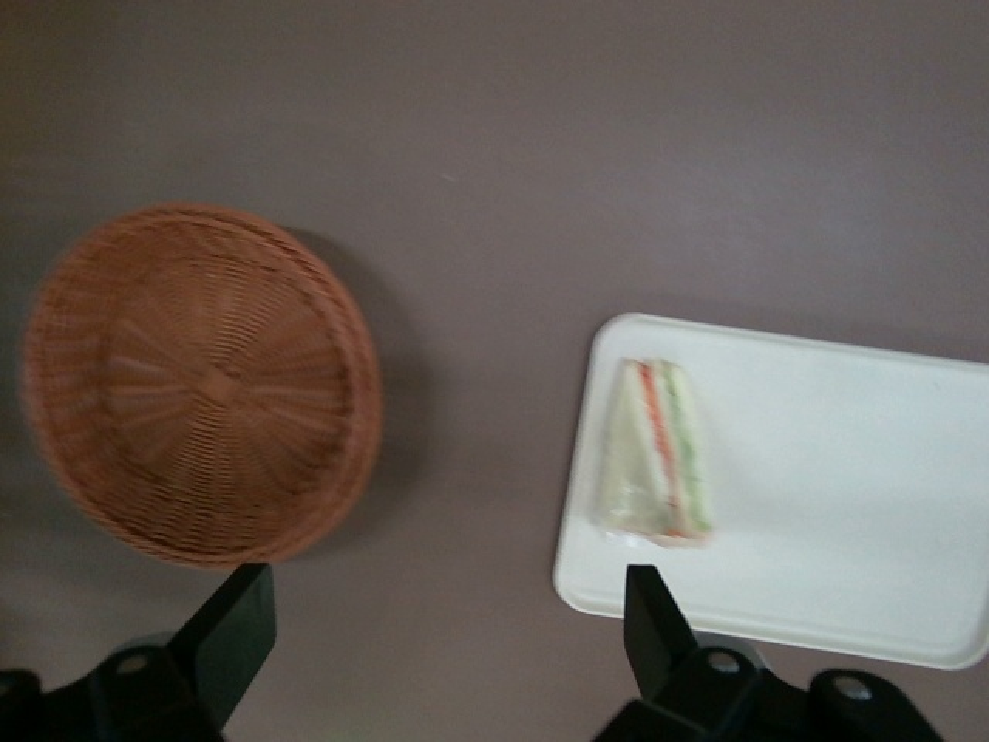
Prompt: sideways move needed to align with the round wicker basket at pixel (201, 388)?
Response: 23.9 cm to the left

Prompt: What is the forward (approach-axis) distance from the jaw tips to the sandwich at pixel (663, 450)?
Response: ~32.7 cm

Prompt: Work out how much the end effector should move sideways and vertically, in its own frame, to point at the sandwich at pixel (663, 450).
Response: 15.1 cm to the right, then 6.2 cm down

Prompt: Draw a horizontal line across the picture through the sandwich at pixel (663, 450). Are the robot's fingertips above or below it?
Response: below

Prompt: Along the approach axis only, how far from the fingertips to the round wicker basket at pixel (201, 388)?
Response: ~34.9 cm

